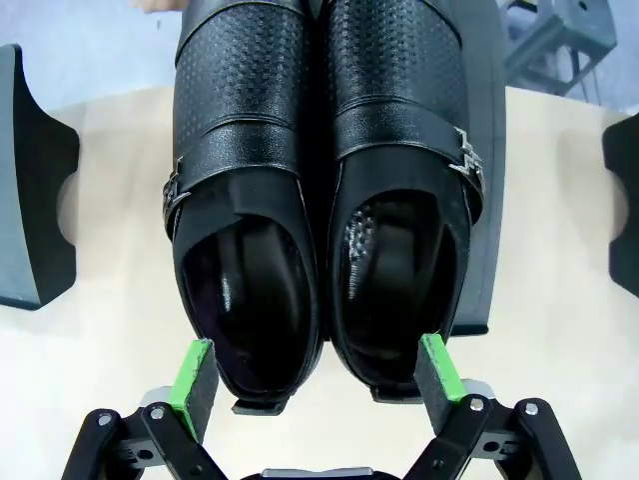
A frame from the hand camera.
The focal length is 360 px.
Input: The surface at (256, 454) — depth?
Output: It's 32.4 cm away.
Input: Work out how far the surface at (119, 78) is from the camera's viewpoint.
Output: 112.9 cm, roughly.
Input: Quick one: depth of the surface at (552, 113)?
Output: It's roughly 30.5 cm from the lens.
